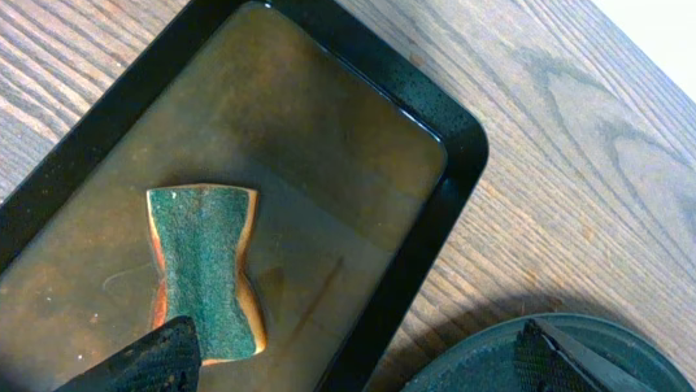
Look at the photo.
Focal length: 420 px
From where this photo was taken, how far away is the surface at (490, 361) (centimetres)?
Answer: Looks like 28.9 cm.
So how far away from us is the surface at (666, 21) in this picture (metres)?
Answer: It's 0.350 m away.
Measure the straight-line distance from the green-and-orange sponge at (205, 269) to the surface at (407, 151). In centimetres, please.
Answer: My estimate is 14.9 cm.
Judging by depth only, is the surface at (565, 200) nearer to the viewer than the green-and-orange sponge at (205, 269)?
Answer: No.
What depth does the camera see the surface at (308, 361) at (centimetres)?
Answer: It's roughly 25.0 cm from the lens.
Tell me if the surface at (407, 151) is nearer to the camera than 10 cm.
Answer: No.
